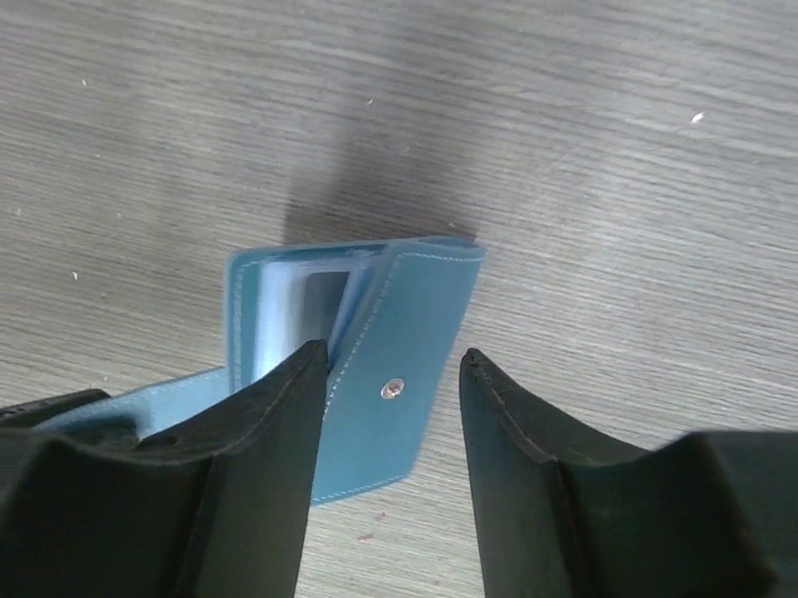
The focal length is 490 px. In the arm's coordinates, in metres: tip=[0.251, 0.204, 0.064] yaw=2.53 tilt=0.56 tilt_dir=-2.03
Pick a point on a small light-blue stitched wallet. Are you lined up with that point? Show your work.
Small light-blue stitched wallet: at (387, 302)
Where the gripper would land: (391, 357)
Error right in the image ≈ -0.001 m
Error up in the image ≈ 0.019 m
Image right, in the arm's axes = (cos(yaw), sin(yaw)) = (cos(2.53), sin(2.53)) = (-0.819, 0.574)
Image up, in the arm's axes = (-sin(yaw), cos(yaw)) = (-0.574, -0.819)
Move = error right × image right + error up × image up = -0.001 × (-0.819, 0.574) + 0.019 × (-0.574, -0.819) = (-0.010, -0.016) m
New position = tip + move = (0.251, 0.204) + (-0.010, -0.016) = (0.241, 0.188) m
Distance to move = √((-0.010)² + (-0.016)²) = 0.019 m
Lined up (within 0.02 m)? 0.019 < 0.02, so yes
